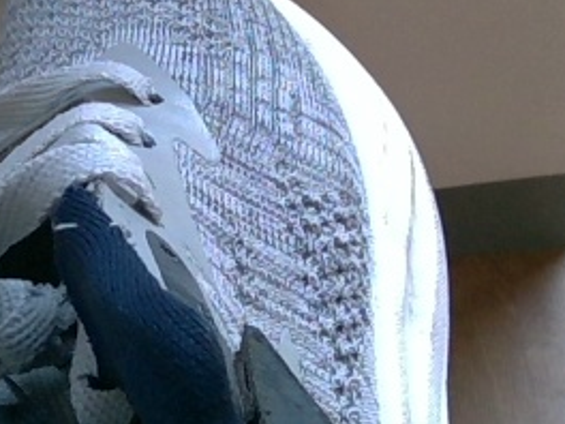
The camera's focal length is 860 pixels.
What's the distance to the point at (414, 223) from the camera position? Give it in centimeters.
15.4
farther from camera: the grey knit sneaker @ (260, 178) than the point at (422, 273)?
No.
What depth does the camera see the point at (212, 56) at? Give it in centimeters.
14.5
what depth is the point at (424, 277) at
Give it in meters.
0.150
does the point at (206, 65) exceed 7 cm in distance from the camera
Yes.
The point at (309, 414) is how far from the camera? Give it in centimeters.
8.2
